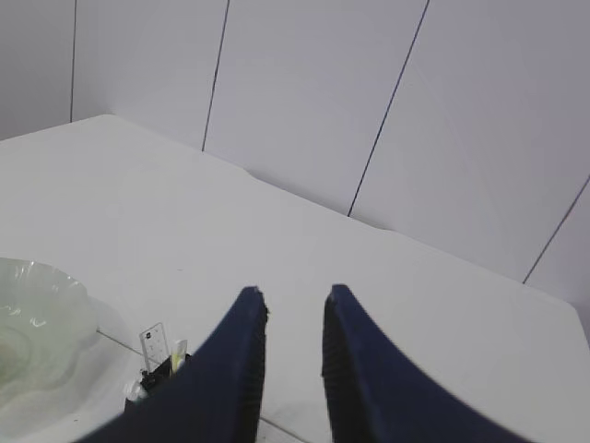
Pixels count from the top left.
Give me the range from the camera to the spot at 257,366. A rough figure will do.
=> 10 cm
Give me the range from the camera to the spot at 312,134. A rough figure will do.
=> 100 cm
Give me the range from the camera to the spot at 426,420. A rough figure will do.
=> 6 cm
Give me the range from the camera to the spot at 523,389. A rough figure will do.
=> 69 cm
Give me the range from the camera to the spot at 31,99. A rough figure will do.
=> 129 cm
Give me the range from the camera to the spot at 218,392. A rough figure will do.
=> 7 cm
